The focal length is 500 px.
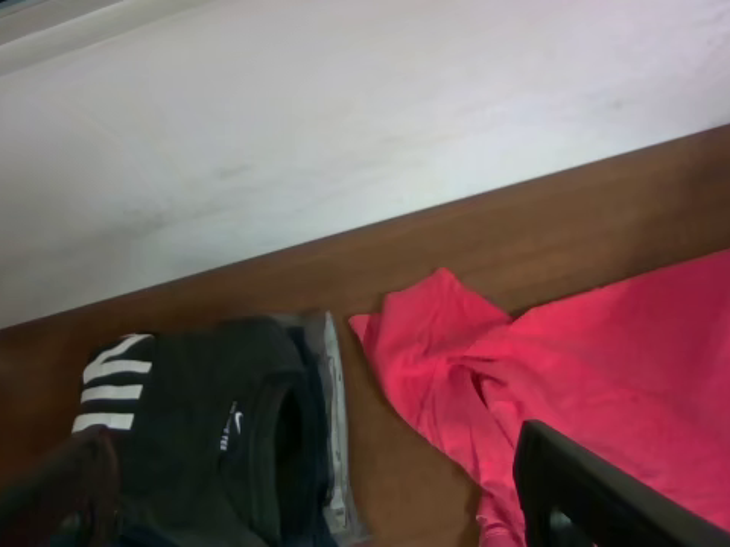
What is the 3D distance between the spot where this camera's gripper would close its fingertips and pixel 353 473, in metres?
0.481

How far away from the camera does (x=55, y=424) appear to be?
61.8 centimetres

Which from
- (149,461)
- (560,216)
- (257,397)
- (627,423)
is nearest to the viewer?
(149,461)

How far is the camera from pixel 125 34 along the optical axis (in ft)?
1.279

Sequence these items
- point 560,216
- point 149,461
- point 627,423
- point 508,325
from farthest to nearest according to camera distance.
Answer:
1. point 560,216
2. point 508,325
3. point 627,423
4. point 149,461

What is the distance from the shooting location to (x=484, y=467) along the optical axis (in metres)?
0.523

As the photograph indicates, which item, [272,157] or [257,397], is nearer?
[257,397]

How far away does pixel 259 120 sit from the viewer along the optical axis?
49.8 centimetres

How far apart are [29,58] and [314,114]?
259mm

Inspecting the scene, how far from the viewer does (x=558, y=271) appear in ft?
2.039

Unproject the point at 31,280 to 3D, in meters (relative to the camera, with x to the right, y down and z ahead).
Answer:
(-0.452, 0.009, 0.626)

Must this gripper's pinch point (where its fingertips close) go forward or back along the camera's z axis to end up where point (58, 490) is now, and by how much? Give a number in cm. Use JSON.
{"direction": "back", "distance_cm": 2.4}

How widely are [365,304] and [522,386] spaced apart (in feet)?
0.679

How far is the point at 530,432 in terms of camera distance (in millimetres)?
93

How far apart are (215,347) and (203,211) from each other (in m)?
0.190

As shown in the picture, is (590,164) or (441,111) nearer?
(441,111)

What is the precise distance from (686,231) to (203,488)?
2.000 feet

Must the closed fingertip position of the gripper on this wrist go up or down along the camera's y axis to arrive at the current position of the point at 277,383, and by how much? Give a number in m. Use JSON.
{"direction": "down", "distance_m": 0.077}

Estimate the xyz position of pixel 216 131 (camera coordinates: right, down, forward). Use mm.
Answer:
(-153, -146, 495)

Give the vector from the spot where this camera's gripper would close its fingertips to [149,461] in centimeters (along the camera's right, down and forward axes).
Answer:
(-17.5, 12.8, 31.2)

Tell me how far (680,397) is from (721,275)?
0.156 m

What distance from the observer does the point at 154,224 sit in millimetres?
591

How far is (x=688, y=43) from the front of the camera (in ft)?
1.806

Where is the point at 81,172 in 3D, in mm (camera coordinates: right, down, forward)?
(-300, -107, 495)

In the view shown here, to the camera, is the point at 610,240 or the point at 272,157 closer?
the point at 272,157

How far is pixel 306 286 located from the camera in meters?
0.665

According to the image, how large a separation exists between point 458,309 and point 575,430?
0.180 meters
